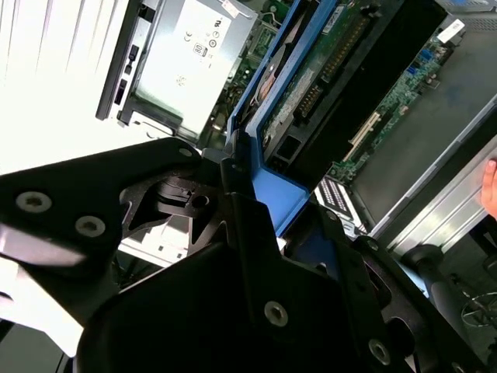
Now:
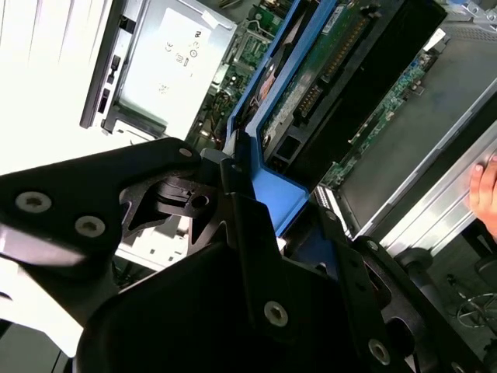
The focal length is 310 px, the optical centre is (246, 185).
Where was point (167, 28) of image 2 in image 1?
[186, 17]
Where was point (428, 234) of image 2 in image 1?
[439, 230]
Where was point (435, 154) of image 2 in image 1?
[455, 147]
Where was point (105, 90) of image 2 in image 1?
[122, 81]
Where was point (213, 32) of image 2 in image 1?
[234, 21]
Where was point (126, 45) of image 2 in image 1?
[144, 34]
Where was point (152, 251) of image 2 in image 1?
[160, 248]
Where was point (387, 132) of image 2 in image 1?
[401, 127]
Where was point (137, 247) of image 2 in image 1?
[147, 243]
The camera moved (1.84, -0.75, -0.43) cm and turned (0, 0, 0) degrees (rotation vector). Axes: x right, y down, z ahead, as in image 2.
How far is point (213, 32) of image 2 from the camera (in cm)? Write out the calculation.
Same point in image 1: (234, 21)
Lens distortion: small
Without the rotation = (234, 21) rotated by (0, 0, 0) degrees = (234, 21)
Shift in x = 234 - 213 = 21 px
Pixels from centre = 234 - 246 = -12 px
Depth = (focal length * move right - pixels from centre * move ahead) / shift = (310 * 1.84 - (-12) * (-0.43)) / 21 = (570.4 - 5.16) / 21 = 565.24 / 21 = 26.9 cm
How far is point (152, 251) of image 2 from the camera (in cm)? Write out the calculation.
Same point in image 1: (160, 248)
Lens distortion: small
Without the rotation = (160, 248) rotated by (0, 0, 0) degrees = (160, 248)
Shift in x = 160 - 152 = 8 px, too small to triangulate
Depth by eye: about 61.7 cm
